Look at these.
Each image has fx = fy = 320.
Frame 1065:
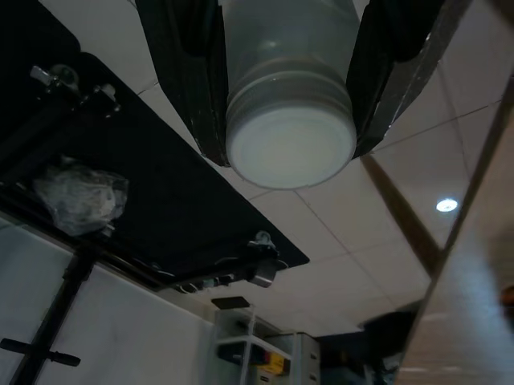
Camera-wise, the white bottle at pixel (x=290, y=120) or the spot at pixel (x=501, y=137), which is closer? The white bottle at pixel (x=290, y=120) is in front.
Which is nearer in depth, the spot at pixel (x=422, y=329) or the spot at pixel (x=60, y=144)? The spot at pixel (x=422, y=329) is closer.
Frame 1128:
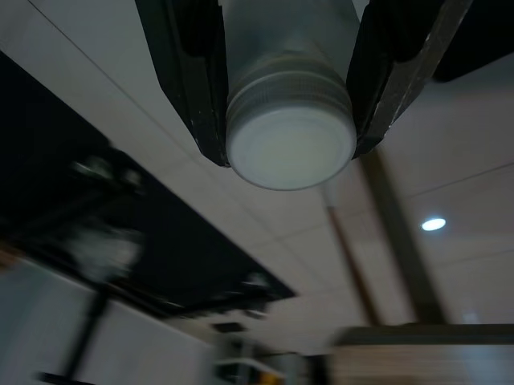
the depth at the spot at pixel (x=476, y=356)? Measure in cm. That's 30.2 cm.
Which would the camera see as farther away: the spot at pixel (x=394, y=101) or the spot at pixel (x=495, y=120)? The spot at pixel (x=495, y=120) is deeper.
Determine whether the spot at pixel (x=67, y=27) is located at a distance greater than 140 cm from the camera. no
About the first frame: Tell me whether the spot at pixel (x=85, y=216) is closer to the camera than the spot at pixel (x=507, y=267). no
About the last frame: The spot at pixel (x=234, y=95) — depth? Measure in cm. Around 7.7 cm.
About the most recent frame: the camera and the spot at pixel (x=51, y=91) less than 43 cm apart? no
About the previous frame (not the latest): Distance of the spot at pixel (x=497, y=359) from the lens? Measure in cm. About 33.2 cm from the camera.
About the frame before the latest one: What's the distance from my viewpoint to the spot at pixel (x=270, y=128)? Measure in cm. 7.2 cm, roughly.
